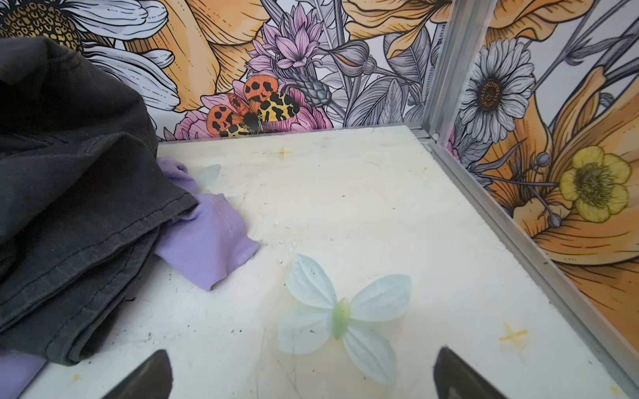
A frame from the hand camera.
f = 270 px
Estimate the camera's range to the spot at (98, 162).
19.9 centimeters.
Who's closer to the camera, the spot at (153, 367) or the spot at (395, 210)?
The spot at (153, 367).
does the spot at (213, 238) sit closer to the lens than the spot at (295, 106) does
Answer yes or no.
Yes.
Depth estimate for the spot at (258, 23), please.
36.5 centimeters.
the depth at the spot at (54, 233)?
17.5 centimeters.
What is the distance between the spot at (295, 106) and the spot at (153, 367), measured point to point?
41.2 centimeters.
